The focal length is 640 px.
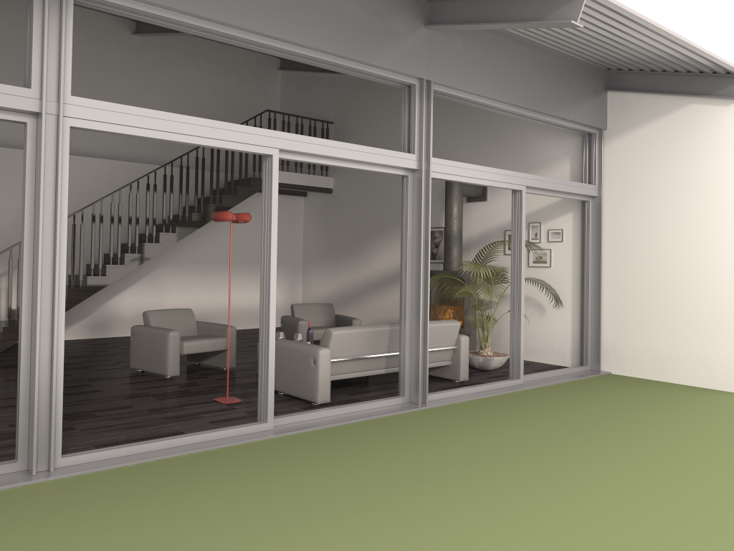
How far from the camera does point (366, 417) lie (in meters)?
5.41

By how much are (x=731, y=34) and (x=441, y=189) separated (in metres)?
4.53

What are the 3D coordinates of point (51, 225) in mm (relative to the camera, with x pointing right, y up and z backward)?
(-1958, 156, -3939)

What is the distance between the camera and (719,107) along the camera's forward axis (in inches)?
278

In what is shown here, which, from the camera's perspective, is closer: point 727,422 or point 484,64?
point 727,422

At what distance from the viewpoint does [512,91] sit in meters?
6.83

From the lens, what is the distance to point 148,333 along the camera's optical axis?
7.33 metres

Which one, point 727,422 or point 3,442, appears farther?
point 727,422

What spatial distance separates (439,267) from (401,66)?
16.2ft

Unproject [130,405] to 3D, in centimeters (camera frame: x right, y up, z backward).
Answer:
(-215, -141, -577)

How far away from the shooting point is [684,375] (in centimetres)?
727

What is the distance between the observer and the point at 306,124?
13.3 metres

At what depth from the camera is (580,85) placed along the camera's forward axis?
7679 millimetres

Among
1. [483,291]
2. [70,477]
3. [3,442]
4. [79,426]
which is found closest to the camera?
[70,477]

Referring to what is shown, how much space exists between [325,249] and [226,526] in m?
9.55

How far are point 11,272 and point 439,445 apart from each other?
277 inches

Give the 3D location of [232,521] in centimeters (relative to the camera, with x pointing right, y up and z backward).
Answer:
(-69, -138, -324)

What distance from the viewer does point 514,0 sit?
5261 mm

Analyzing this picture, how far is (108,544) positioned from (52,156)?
7.58 ft

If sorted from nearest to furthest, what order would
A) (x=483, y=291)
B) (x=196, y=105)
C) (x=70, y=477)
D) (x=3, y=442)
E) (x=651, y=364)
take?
(x=70, y=477) < (x=3, y=442) < (x=651, y=364) < (x=483, y=291) < (x=196, y=105)

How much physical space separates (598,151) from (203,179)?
6330 mm

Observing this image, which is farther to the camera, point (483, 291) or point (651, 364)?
point (483, 291)

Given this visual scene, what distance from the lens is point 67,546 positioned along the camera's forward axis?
2.94 metres
